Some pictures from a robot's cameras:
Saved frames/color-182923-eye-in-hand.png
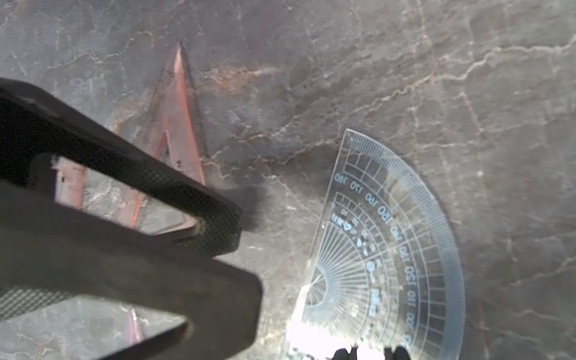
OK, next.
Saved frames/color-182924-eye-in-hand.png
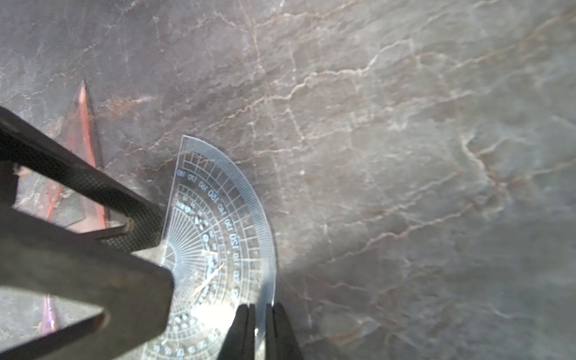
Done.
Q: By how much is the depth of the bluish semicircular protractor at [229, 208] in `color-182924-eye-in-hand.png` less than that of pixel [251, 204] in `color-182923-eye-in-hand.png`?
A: 4.1 cm
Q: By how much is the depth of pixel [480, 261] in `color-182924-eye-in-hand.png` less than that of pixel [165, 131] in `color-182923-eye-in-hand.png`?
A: 9.0 cm
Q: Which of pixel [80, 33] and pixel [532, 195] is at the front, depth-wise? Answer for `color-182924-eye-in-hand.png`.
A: pixel [532, 195]
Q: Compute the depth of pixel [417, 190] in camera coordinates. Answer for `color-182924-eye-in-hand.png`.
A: 8.8 cm
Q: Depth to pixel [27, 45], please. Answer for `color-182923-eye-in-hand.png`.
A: 24.0 cm
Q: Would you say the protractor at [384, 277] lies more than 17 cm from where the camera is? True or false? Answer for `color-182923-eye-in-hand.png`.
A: false
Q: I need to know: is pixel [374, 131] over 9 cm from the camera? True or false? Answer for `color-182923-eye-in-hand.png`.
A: true
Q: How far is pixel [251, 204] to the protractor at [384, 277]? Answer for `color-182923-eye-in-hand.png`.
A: 5.8 cm
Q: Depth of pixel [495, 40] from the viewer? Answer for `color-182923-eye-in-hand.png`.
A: 9.4 cm
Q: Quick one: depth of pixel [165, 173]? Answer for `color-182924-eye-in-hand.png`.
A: 11.6 cm
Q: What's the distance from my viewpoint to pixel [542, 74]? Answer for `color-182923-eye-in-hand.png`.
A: 8.7 cm
